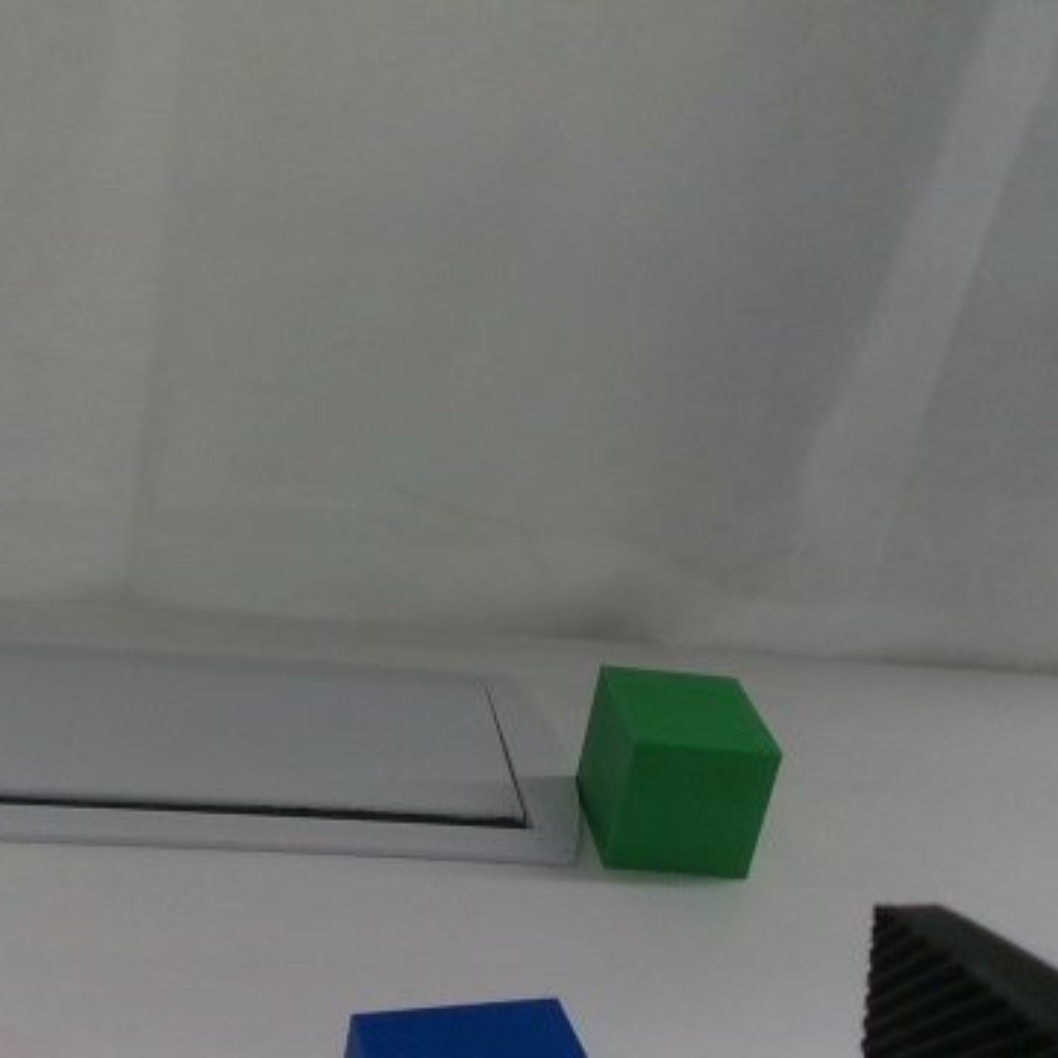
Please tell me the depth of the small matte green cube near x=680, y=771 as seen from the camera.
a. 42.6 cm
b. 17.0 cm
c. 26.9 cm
a
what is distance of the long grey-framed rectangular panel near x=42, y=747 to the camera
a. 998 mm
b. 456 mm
b
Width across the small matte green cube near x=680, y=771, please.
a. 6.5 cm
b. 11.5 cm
a
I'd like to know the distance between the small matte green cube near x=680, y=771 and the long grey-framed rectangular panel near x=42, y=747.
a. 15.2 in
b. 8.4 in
b
